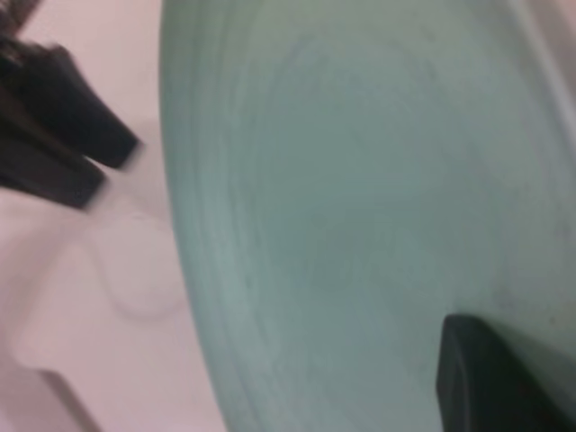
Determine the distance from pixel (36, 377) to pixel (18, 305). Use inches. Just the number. 3.3
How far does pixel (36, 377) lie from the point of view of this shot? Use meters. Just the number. 0.468
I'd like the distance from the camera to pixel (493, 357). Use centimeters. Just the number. 10.4
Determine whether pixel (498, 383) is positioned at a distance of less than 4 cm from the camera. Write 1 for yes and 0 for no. 0
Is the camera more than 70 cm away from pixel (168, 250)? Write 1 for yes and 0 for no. 0
